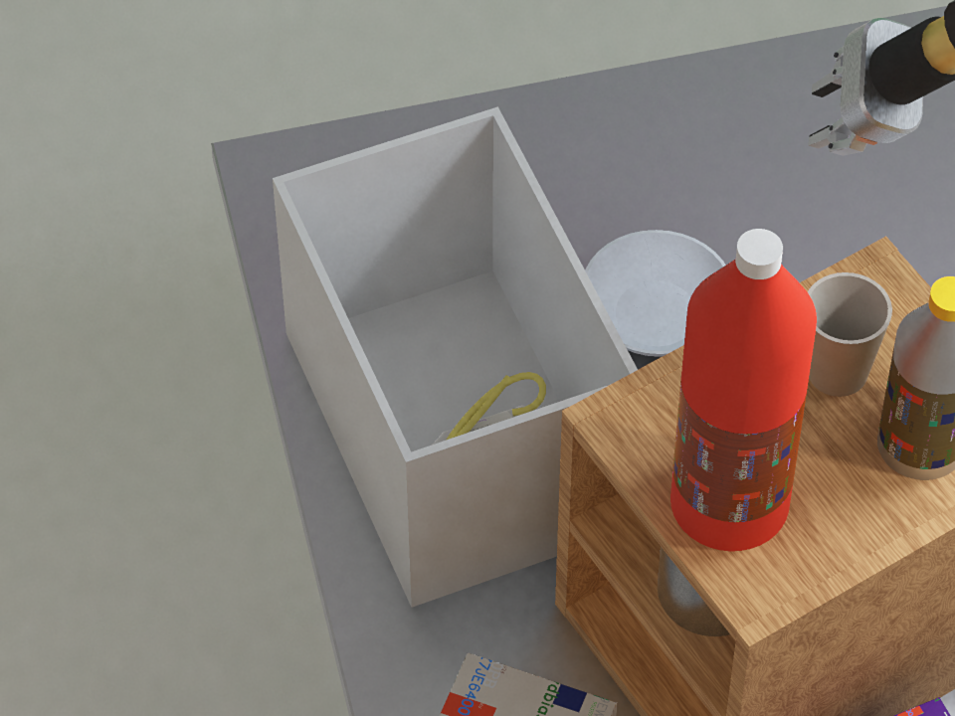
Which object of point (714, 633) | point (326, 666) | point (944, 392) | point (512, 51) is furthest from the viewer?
point (512, 51)

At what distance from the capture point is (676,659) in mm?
2406

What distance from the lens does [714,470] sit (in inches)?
87.42

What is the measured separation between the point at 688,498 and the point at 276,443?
125.3 cm

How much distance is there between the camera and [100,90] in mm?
3757

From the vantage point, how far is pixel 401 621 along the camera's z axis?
8.522 ft

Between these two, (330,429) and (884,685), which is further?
(330,429)

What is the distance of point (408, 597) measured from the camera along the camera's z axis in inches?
102.50

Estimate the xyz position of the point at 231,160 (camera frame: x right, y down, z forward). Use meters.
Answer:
(-0.225, -0.180, 2.876)

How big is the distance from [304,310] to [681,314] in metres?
0.350

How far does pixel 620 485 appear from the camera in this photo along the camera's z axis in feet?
7.670

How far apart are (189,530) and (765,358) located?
4.603ft

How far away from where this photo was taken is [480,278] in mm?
2794

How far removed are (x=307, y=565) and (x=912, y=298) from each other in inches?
43.76

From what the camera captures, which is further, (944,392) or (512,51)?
(512,51)

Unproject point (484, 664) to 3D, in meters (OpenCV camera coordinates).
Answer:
(0.006, 0.248, 2.549)

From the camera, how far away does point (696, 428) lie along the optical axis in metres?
2.196
